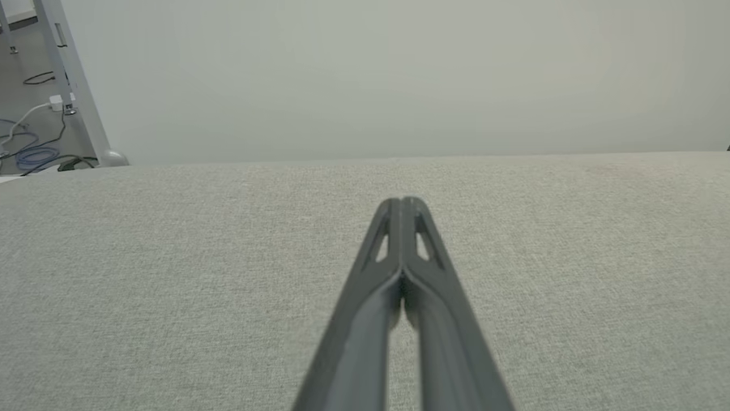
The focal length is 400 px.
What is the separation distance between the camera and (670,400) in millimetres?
217

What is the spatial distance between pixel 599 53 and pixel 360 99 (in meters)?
0.389

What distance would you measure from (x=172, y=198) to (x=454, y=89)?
45.1 cm

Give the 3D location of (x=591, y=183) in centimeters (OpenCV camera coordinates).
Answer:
(24.4, -2.4, 41.0)

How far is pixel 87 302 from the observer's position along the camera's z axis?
275 millimetres

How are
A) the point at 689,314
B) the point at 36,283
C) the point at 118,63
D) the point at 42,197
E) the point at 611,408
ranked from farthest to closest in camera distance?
1. the point at 118,63
2. the point at 42,197
3. the point at 36,283
4. the point at 689,314
5. the point at 611,408

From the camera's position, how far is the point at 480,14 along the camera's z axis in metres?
0.560

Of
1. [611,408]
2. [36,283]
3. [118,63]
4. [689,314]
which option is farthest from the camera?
[118,63]

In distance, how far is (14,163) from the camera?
1145 millimetres

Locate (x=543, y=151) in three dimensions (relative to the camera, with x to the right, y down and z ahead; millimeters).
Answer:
(327, -99, 702)

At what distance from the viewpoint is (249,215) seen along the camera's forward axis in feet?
1.160

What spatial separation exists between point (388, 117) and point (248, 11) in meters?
0.264

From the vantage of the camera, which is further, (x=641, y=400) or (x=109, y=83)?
(x=109, y=83)

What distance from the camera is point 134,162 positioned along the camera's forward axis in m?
0.717

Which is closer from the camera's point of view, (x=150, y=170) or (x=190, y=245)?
(x=190, y=245)

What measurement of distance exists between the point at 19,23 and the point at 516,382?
2.961 m

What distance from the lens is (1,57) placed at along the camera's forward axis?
74.10 inches

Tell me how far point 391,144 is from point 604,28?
0.382 meters

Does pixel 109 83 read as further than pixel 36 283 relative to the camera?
Yes

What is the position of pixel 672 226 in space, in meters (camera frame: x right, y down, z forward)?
(0.283, 0.020, 0.344)

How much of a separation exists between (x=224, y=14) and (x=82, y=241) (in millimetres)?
388

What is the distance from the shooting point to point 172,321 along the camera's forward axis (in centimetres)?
26.1

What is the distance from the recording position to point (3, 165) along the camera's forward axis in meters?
1.124
